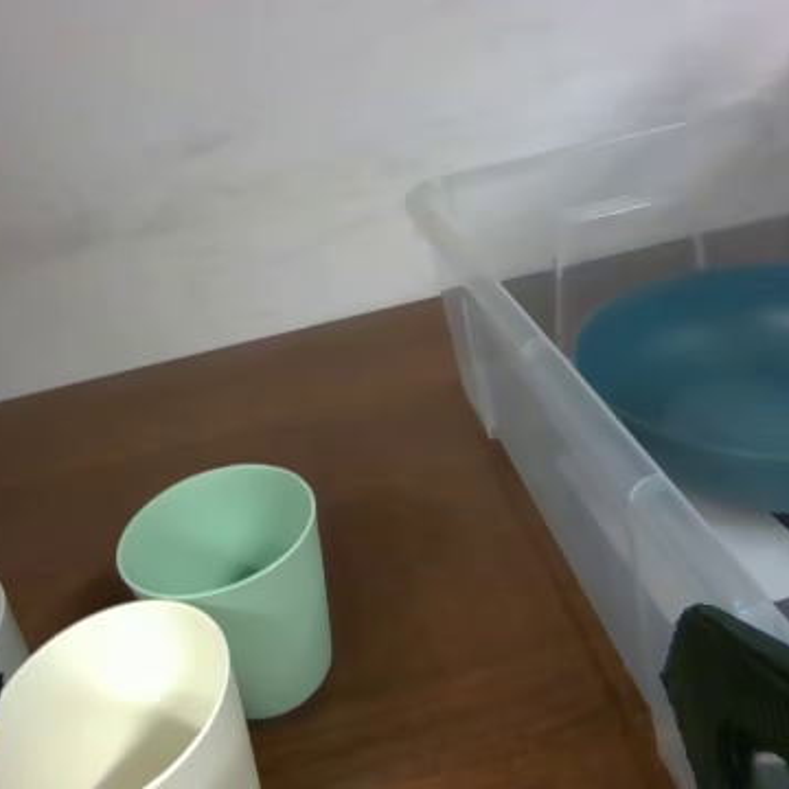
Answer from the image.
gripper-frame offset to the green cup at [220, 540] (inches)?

2.0 to the left, 5.0 down and 7.4 forward

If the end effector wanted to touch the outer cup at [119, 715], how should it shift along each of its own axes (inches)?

3.1 to the left, 5.6 down and 4.2 forward

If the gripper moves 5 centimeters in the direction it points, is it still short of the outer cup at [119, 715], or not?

Yep

